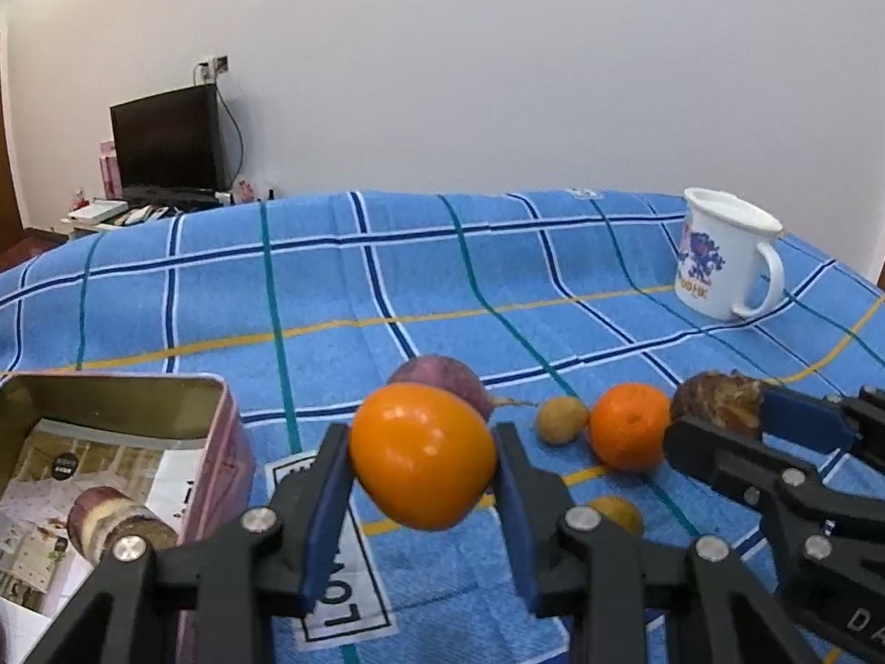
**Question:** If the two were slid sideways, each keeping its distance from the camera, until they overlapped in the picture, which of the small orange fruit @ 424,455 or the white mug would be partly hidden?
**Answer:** the white mug

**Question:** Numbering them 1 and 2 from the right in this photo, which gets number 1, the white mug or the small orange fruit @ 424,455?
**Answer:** the white mug

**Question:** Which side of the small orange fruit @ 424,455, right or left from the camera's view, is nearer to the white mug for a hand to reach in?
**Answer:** right

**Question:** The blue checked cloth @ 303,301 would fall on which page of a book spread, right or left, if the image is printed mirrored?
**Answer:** right

